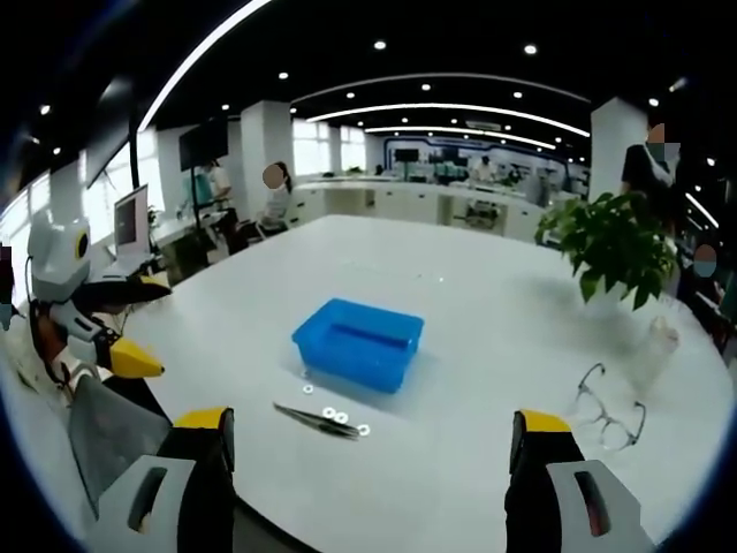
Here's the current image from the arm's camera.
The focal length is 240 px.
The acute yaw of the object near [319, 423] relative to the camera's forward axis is 71 degrees.
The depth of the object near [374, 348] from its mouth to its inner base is 0.050 m.
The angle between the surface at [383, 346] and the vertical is 86 degrees.
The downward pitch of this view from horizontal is 26 degrees.
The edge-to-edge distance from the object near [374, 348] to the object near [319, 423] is 0.061 m.
